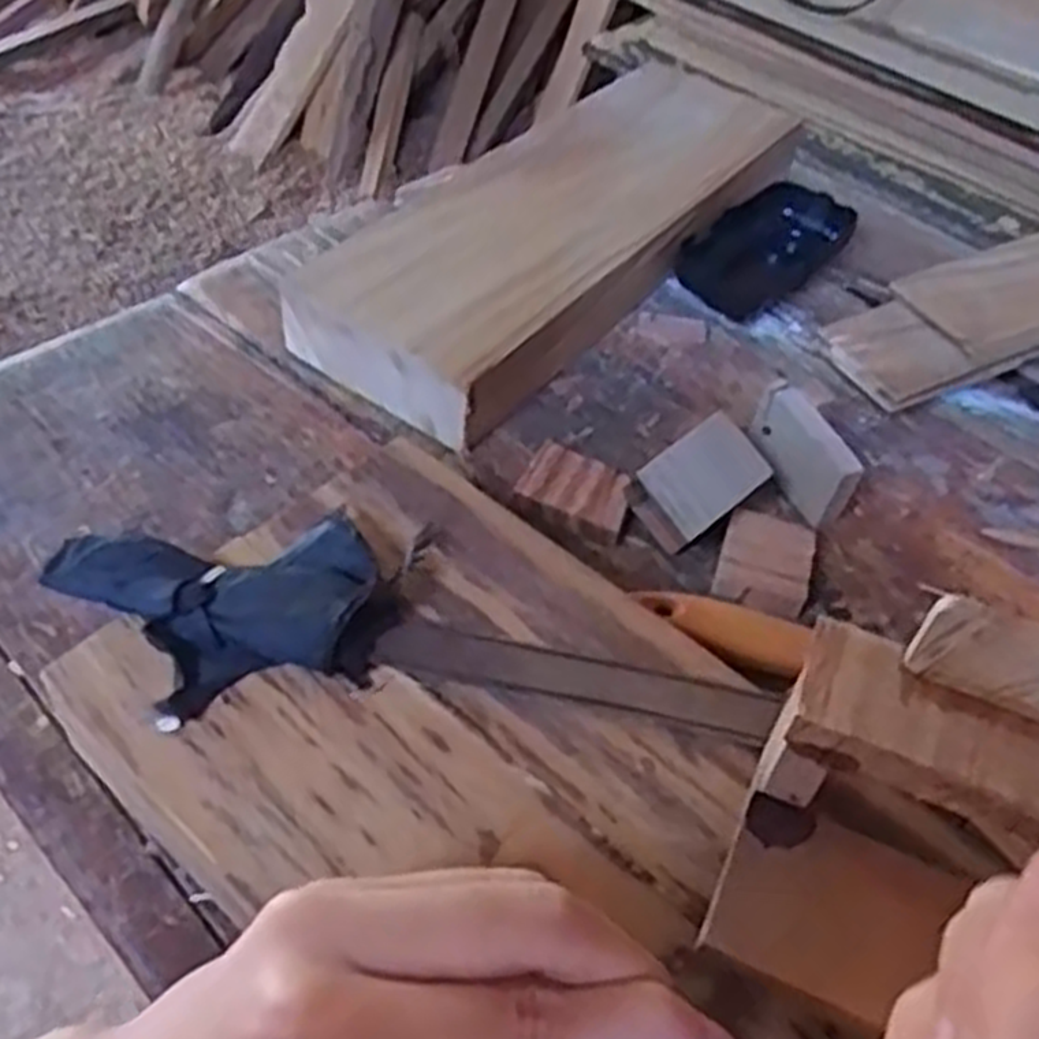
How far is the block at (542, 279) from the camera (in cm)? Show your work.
Edges: (350, 387), (712, 81)
Real size ≈ 23.4 cm
Apparent size = √((712 − 350)² + (387 − 81)²) = 474 px
Focal length ≈ 1070 px
Distance from the camera = focal length × real size / apparent size = 1070 × 23.4 / 474 = 52.8 cm
